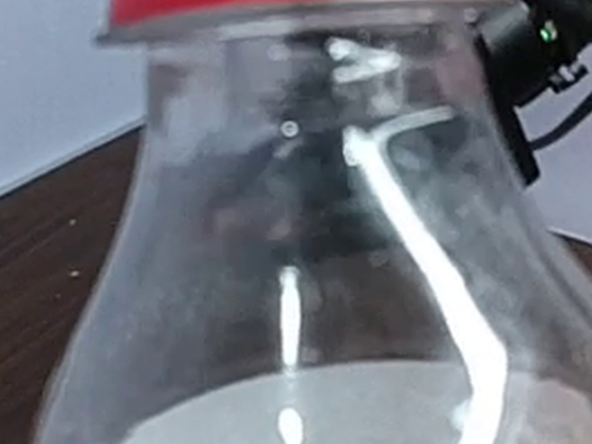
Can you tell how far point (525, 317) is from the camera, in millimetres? 55 mm
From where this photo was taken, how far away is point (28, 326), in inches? 22.3 in
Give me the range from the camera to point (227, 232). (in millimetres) 55 mm
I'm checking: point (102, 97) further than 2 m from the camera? nope
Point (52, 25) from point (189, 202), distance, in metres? 0.772 m
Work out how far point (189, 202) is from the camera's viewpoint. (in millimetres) 57 mm
